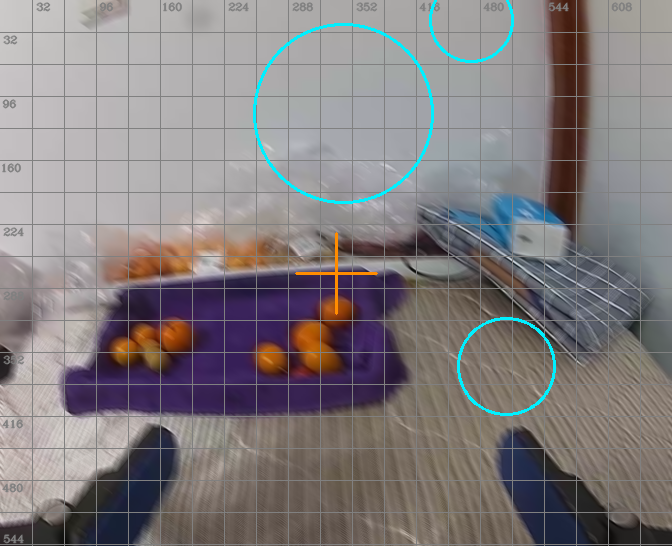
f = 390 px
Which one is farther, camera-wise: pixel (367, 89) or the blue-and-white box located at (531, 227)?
Pixel (367, 89).
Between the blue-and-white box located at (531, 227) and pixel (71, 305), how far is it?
655 millimetres.
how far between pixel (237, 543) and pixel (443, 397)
232 millimetres.
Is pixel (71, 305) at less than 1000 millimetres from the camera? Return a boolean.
True
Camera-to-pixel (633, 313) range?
412 millimetres.
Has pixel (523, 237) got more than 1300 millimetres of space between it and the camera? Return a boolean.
False
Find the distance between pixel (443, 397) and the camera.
359 millimetres.
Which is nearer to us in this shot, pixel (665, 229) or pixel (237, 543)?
Pixel (237, 543).
